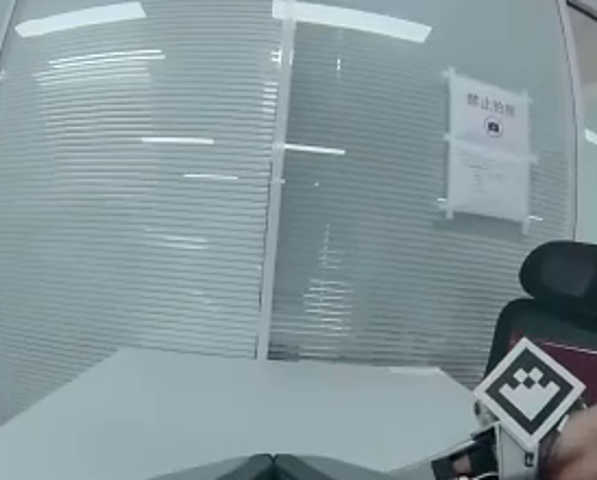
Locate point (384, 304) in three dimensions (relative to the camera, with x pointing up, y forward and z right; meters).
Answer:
(-0.194, 0.988, 0.267)

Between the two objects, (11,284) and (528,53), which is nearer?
(11,284)

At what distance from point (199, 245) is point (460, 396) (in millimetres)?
849

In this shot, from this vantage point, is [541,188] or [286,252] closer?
[286,252]

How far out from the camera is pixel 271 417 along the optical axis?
59.3 cm

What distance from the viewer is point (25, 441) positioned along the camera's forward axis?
36.4 centimetres

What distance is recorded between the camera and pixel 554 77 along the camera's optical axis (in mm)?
1087

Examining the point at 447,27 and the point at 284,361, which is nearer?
the point at 284,361

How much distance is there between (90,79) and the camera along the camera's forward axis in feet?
3.14

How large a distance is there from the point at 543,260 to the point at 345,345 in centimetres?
59.4

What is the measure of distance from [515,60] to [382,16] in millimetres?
519

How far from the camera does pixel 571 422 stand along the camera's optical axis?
18.7 cm

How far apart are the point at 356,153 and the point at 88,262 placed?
2.962 ft

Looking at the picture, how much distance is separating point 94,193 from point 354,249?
32.65 inches

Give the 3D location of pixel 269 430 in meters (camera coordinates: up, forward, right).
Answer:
(-0.354, 0.545, -0.052)

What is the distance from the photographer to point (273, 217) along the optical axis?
0.96 m

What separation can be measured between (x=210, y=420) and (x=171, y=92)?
94.2 cm

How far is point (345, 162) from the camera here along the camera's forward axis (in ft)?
3.27

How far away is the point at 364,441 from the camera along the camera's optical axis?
0.53 meters

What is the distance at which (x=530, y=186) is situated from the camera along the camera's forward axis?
1.05 m

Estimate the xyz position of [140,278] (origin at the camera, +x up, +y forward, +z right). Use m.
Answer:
(-0.108, 0.941, -0.485)
